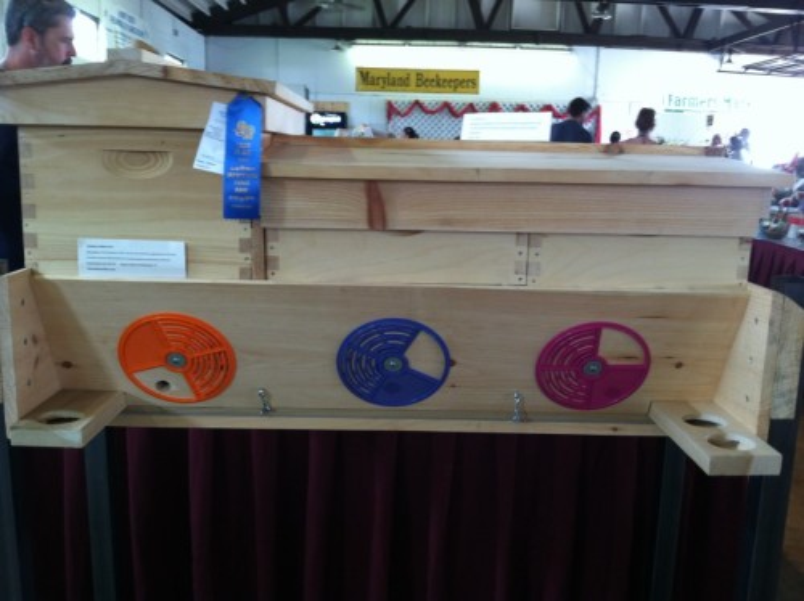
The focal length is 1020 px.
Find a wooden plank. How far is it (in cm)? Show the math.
Position in the image: (325, 317)
Edges: (45, 327), (730, 341)
Apparent size = √((730 - 45)² + (341 - 327)²) = 685 px
True size ≈ 80.0 cm
Distance = focal length × true size / apparent size = 1020 × 80.0 / 685 = 119.1 cm
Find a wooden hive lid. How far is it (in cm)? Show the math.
Position in the image: (505, 164)
Edges: (264, 155), (790, 179)
Apparent size = √((790 - 264)² + (179 - 155)²) = 527 px
True size ≈ 61.8 cm
Distance = focal length × true size / apparent size = 1020 × 61.8 / 527 = 119.6 cm
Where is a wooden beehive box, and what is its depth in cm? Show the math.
Position in the image: (508, 214)
Edges: (262, 214), (759, 214)
Apparent size = 759 - 262 = 497 px
True size ≈ 57.1 cm
Distance = focal length × true size / apparent size = 1020 × 57.1 / 497 = 117.2 cm
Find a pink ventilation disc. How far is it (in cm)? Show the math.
Position in the image: (592, 365)
Edges: (536, 378), (648, 352)
Apparent size = √((648 - 536)² + (378 - 352)²) = 115 px
True size ≈ 13.7 cm
Distance = focal length × true size / apparent size = 1020 × 13.7 / 115 = 121.5 cm
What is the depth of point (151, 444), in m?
1.384
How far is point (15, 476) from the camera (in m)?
1.197
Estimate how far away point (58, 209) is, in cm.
116.4
